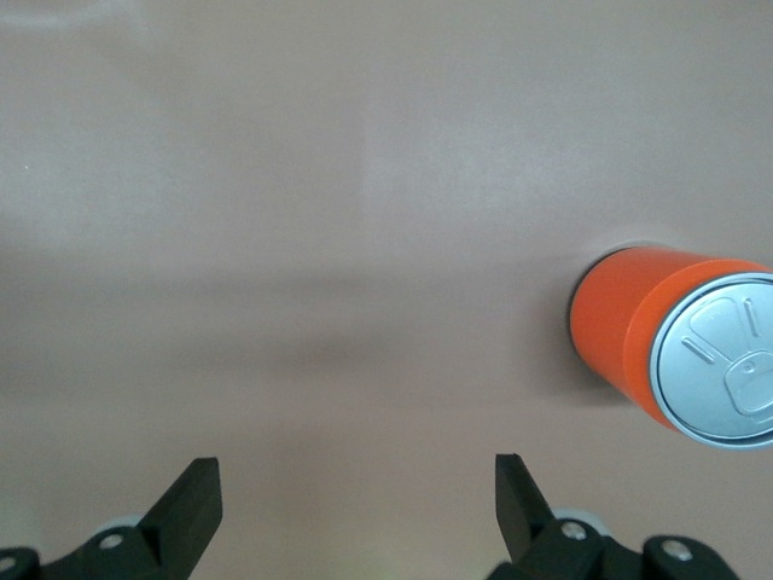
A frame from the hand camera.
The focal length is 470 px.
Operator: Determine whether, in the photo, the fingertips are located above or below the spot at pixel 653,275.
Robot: below
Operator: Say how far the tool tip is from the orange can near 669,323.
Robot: 36.1 centimeters
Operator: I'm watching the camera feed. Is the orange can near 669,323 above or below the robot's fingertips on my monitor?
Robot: above
